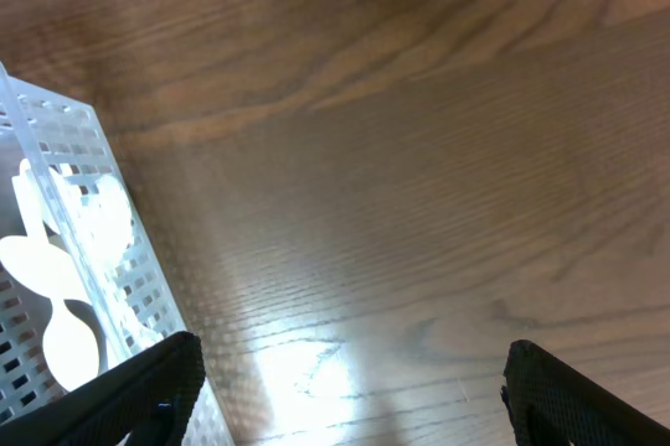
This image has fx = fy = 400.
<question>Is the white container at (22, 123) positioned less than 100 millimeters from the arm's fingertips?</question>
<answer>no</answer>
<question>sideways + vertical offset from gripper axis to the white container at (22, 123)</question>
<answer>left 177 millimeters, then up 30 millimeters</answer>
